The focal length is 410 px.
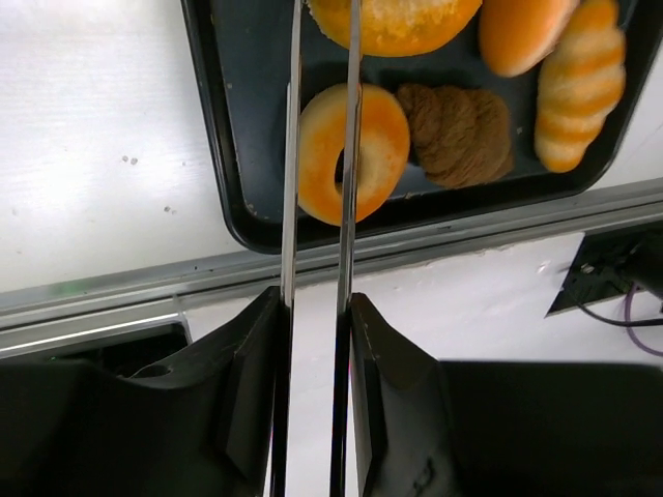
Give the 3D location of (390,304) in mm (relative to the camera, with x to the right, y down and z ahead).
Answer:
(57, 51, 396)

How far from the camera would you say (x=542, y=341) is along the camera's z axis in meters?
0.53

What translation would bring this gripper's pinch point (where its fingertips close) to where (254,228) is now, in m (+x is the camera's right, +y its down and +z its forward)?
(-0.051, -0.034, 0.150)

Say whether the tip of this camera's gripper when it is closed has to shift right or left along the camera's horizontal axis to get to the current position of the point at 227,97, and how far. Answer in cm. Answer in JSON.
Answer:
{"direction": "left", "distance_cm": 5.9}

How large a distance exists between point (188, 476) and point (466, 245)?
1.199ft

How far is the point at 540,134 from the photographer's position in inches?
13.09

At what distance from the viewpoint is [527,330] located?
0.51 m

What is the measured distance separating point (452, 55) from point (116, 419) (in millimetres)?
306

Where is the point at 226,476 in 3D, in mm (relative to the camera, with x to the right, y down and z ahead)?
(-20, 42, 75)

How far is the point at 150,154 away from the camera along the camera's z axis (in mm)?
257

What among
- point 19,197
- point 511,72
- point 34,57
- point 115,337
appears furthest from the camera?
point 115,337

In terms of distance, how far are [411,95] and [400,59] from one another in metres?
0.03

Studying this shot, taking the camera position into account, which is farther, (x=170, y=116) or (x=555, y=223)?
(x=555, y=223)

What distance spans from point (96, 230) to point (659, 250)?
1.800 ft

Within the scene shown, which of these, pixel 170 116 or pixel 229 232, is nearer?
pixel 170 116

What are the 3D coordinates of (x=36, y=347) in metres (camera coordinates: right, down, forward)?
(-0.220, 0.071, 0.301)

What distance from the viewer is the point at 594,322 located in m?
0.55

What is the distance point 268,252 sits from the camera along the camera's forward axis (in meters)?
0.30

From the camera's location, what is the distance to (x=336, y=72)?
26.4cm

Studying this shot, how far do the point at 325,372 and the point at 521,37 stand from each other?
337 mm

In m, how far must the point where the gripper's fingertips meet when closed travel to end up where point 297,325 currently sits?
0.23

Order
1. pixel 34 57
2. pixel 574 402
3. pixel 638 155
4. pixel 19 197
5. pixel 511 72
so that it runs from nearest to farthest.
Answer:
pixel 574 402 → pixel 34 57 → pixel 19 197 → pixel 511 72 → pixel 638 155

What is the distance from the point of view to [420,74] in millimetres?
283

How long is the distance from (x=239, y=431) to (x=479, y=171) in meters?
0.26

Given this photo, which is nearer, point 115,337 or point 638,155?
point 115,337

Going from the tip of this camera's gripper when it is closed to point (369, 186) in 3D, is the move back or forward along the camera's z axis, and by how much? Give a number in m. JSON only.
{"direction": "forward", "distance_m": 0.128}

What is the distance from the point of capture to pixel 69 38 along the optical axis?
0.697 ft
